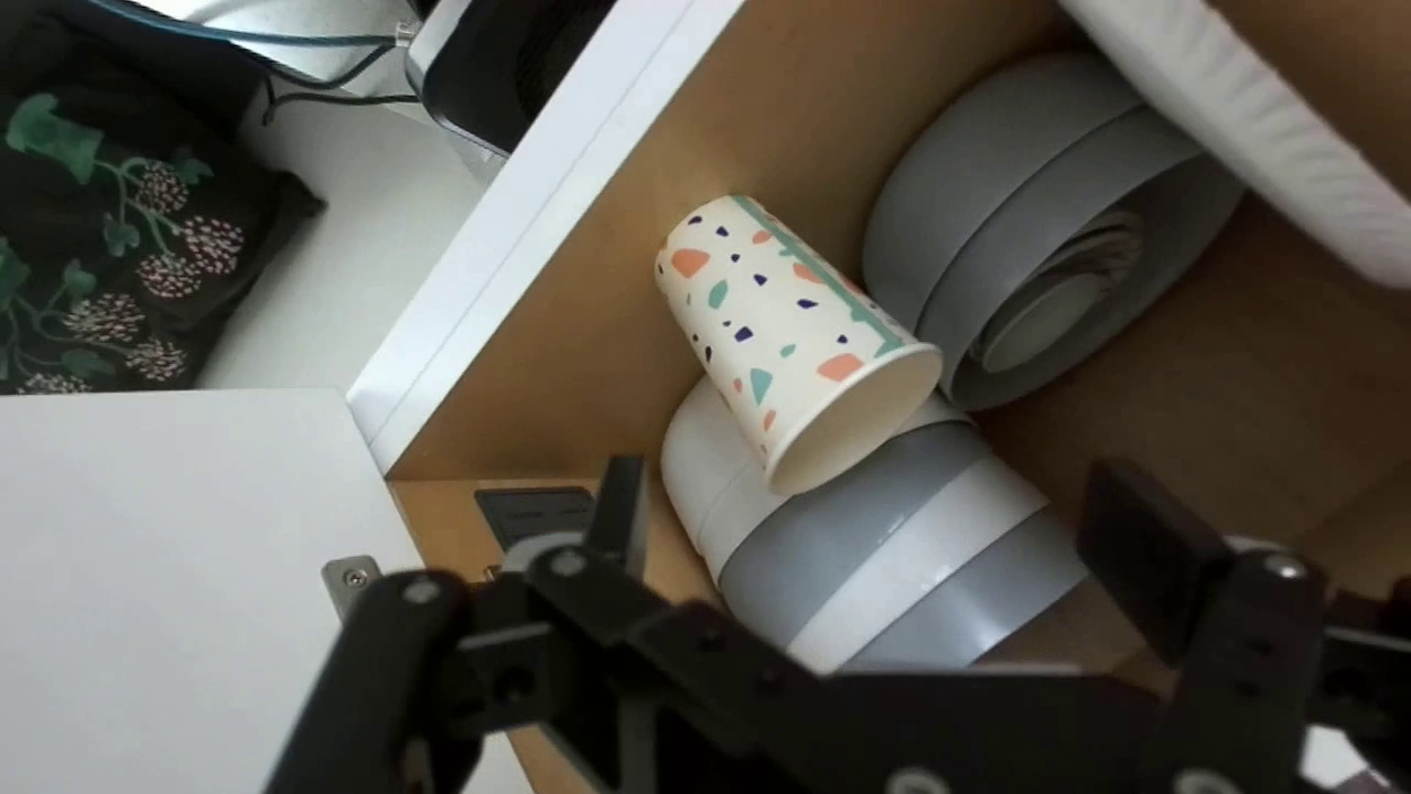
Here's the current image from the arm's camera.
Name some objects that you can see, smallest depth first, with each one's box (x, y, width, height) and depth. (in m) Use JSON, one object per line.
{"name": "white cabinet door", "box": [0, 390, 421, 404], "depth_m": 0.261}
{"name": "patterned paper cup", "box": [656, 196, 287, 299], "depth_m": 0.299}
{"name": "black electronic device", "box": [407, 0, 207, 155], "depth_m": 0.482}
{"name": "black floral cushion", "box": [0, 19, 321, 375], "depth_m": 0.977}

